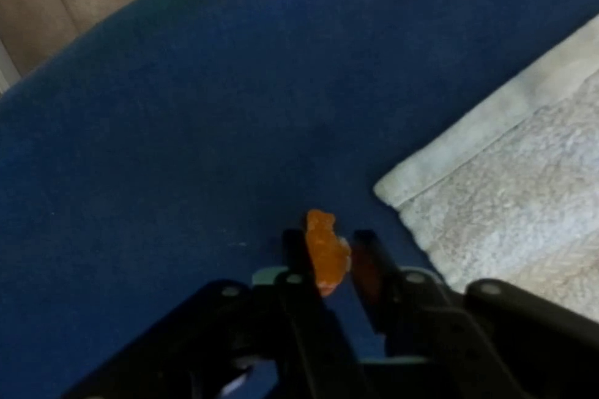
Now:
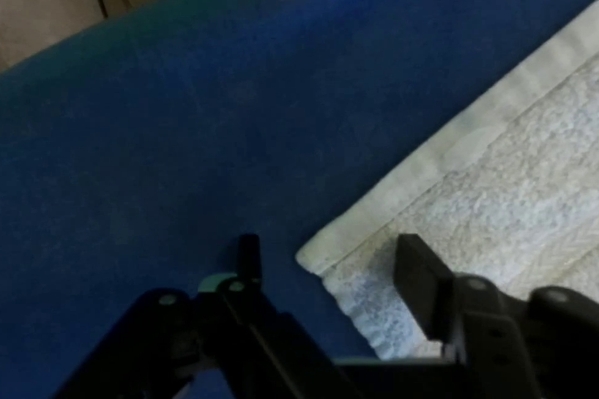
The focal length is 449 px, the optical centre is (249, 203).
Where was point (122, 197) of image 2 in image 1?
[212, 125]
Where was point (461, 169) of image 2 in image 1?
[553, 104]
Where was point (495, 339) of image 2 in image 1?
on the gripper
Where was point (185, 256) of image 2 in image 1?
[267, 183]
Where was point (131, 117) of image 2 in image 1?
[225, 50]
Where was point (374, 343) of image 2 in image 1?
[450, 280]
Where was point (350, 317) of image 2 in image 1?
[427, 252]
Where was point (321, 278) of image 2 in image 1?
[398, 211]
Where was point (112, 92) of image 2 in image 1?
[209, 25]
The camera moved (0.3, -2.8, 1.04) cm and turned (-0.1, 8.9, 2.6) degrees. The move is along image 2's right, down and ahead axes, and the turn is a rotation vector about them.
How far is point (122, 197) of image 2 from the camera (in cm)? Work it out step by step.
In image 1: (212, 125)
Lens distortion: small
With the camera's turn undone = (212, 125) rotated by (0.1, -8.9, -2.6) degrees = (137, 126)
Disparity in y = 126 - 197 = -71 px
Pixels from centre = 126 - 203 = -77 px
Depth = (focal length × move down - pixels from centre × move ahead) / disparity = (449 × (-2.8) - (-77) × 1.04) / (-71) = (-1257.2 - (-80.08)) / (-71) = -1177.12 / (-71) = 16.6 cm
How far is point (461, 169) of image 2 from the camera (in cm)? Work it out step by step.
In image 1: (553, 104)
Lens distortion: small
With the camera's turn undone = (553, 104) rotated by (0.1, -8.9, -2.6) degrees = (456, 101)
Disparity in y = 101 - 169 = -68 px
Pixels from centre = 101 - 203 = -102 px
Depth = (focal length × move down - pixels from centre × move ahead) / disparity = (449 × (-2.8) - (-102) × 1.04) / (-68) = (-1257.2 - (-106.08)) / (-68) = -1151.12 / (-68) = 16.9 cm
